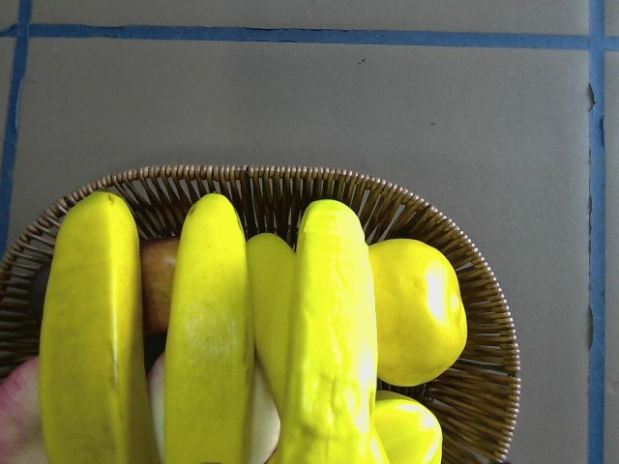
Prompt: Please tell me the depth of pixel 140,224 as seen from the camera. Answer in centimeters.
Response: 28.7 cm.

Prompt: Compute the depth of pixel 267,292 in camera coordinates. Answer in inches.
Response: 8.8 in.

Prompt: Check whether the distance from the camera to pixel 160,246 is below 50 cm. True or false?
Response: True.

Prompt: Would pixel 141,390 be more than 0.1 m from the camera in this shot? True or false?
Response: True.

